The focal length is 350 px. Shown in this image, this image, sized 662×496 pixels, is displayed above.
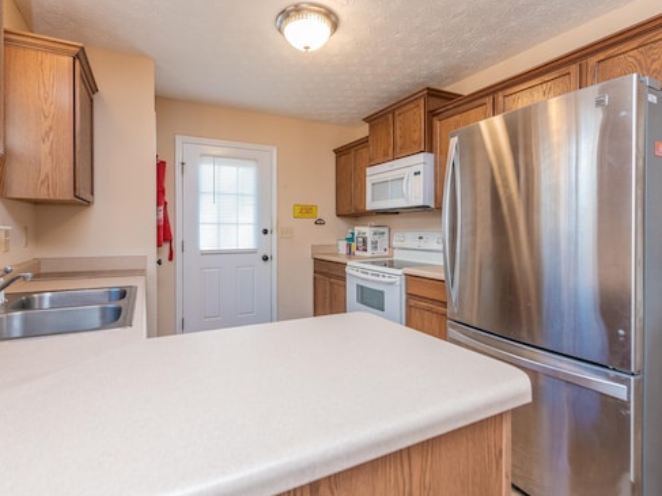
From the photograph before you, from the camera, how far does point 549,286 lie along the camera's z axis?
149 cm

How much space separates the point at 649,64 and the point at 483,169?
2.53ft

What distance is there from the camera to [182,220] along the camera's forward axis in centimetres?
320

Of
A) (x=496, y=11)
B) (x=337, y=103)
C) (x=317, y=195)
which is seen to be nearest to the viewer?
(x=496, y=11)

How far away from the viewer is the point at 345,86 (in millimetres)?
2888

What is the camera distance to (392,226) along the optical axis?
12.0ft

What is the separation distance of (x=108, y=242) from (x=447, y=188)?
2212 millimetres

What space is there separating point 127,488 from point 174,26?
93.4 inches

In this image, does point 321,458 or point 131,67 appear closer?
point 321,458

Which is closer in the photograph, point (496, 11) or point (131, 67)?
point (496, 11)

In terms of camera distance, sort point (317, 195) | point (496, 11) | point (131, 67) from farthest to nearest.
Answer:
point (317, 195) > point (131, 67) > point (496, 11)

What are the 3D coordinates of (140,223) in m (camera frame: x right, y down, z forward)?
(-1.34, -0.17, 2.40)

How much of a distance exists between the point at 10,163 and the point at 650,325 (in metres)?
2.76

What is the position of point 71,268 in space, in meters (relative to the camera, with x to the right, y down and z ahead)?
(-1.71, 0.13, 2.22)

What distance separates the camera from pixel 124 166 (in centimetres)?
233

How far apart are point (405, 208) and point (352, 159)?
1.03m

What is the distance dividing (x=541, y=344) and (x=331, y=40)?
2.03m

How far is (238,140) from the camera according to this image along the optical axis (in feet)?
11.3

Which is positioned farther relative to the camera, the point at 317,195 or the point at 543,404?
the point at 317,195

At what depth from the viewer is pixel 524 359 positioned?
1596 millimetres

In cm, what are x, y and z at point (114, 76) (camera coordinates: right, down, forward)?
(-147, -116, 228)

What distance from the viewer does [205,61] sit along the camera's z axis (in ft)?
7.96

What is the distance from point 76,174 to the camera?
1.75 m
